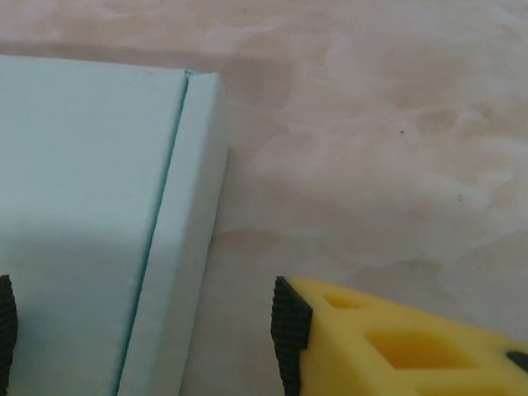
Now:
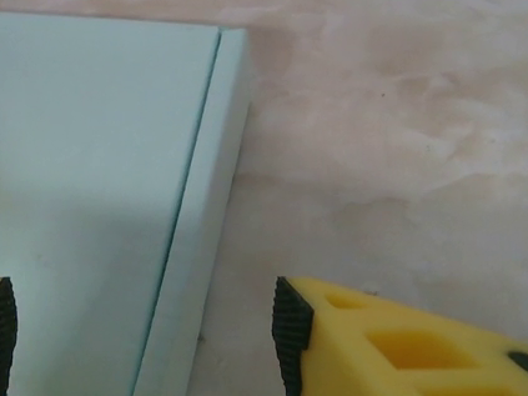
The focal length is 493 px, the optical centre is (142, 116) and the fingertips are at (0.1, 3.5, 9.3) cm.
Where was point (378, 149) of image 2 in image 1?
[399, 198]
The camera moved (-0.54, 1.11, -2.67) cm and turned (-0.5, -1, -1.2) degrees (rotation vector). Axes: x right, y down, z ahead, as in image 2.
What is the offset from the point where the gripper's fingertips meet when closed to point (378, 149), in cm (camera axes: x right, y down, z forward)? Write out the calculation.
Match in image 1: (399, 198)
Lens distortion: small
Corrected for the turn = (399, 198) rotated by (0.5, 1, 1.2) degrees = (408, 200)
Disparity in y = 200 - 149 = 51 px
Pixels from centre = 200 - 116 = 84 px
Depth = (focal length * move down - pixels from centre * move ahead) / disparity = (493 * 1.11 - 84 * (-2.67)) / 51 = (547.23 - (-224.28)) / 51 = 771.51 / 51 = 15.1 cm
Right of the camera = (x - centre x) * depth / focal length = (378 - 142) * 15.1 / 493 = 7.2 cm
Down from the camera = (y - centre y) * depth / focal length = (149 - 116) * 15.1 / 493 = 1.0 cm
Offset = (right, down, depth) - fingertips = (7.2, 1.0, 15.1) - (0.1, 3.5, 9.3) = (7.1, -2.5, 5.8) cm
Is that point where the fingertips would close? no
